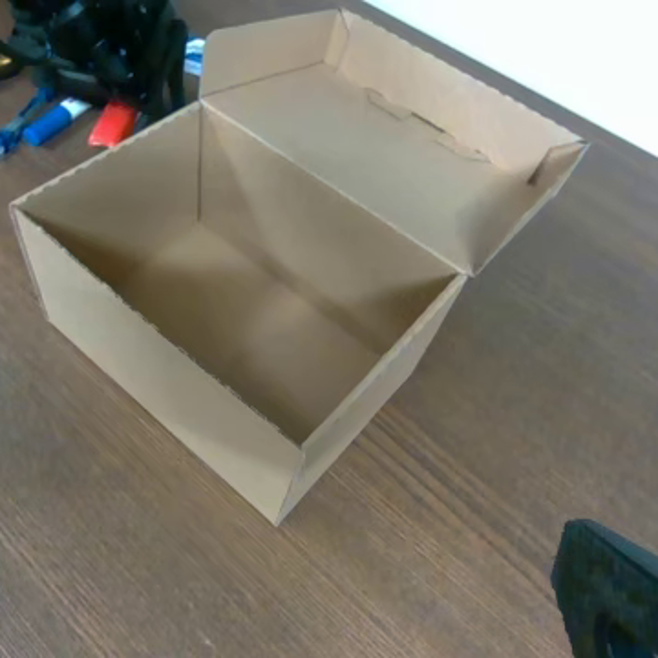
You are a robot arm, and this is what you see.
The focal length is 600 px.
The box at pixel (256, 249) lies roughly 12.9 inches from the fingertips.
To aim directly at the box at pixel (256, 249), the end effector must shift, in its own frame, down.
